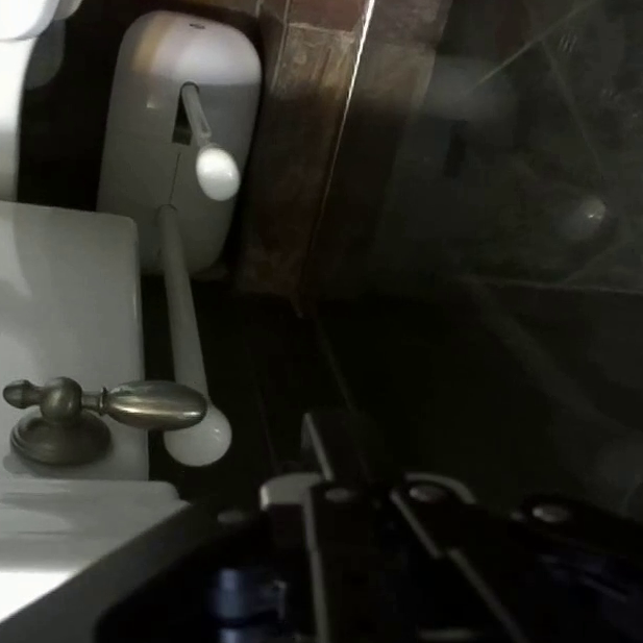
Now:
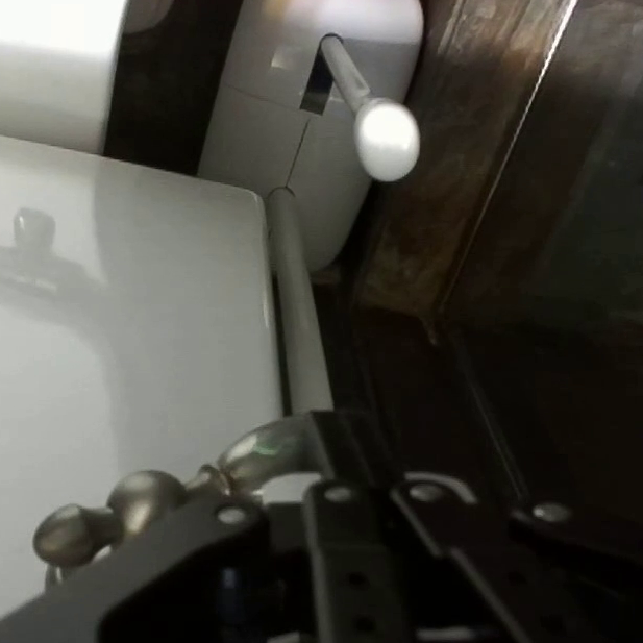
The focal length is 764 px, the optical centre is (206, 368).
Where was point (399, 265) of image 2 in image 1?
[267, 258]
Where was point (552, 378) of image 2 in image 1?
[394, 335]
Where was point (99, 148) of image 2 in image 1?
[13, 195]
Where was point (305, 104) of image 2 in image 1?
[176, 138]
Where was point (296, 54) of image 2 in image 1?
[165, 98]
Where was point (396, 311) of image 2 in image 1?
[270, 295]
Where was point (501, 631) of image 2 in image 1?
on the gripper
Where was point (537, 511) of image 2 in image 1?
on the gripper
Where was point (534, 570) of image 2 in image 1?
on the gripper
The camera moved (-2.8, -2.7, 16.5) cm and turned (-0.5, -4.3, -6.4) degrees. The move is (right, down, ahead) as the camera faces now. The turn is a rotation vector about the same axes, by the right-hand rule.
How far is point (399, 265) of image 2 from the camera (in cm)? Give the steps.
In image 1: (267, 258)
Lens distortion: small
Without the rotation = (267, 258) rotated by (0.5, 4.3, 6.4) degrees = (338, 261)
Parallax in x = 338 - 399 = -61 px
Pixels from centre = 338 - 206 = 132 px
Depth = (focal length · move right - pixels from centre · move ahead) / parallax = (764 · (-2.8) - 132 · 16.5) / (-61) = (-2139.2 - 2178) / (-61) = -4317.2 / (-61) = 70.8 cm
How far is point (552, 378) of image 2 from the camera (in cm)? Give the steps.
In image 1: (394, 335)
Lens distortion: small
Without the rotation = (394, 335) rotated by (0.5, 4.3, 6.4) degrees = (459, 352)
Parallax in x = 459 - 552 = -93 px
Pixels from centre = 459 - 206 = 253 px
Depth = (focal length · move right - pixels from centre · move ahead) / parallax = (764 · (-2.8) - 253 · 16.5) / (-93) = (-2139.2 - 4174.5) / (-93) = -6313.7 / (-93) = 67.9 cm
